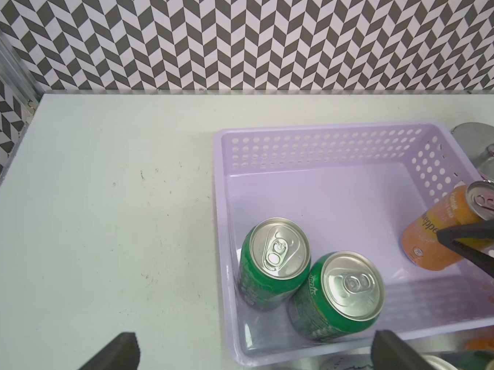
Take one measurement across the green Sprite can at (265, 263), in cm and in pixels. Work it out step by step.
Physical size ≈ 6.0 cm
Edge pixels: (240, 261), (309, 267)
Size in the image = √((309 - 240)² + (267 - 261)²) = 69 px
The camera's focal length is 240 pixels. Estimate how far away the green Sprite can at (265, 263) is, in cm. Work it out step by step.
Distance = focal length · physical size / size in the image = 240 · 6.0 / 69 = 20.9 cm
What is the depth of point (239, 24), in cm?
42.2
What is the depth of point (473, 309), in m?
0.311
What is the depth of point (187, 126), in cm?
43.4
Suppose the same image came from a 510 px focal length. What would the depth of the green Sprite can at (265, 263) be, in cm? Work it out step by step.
Distance = focal length · physical size / size in the image = 510 · 6.0 / 69 = 44.3 cm
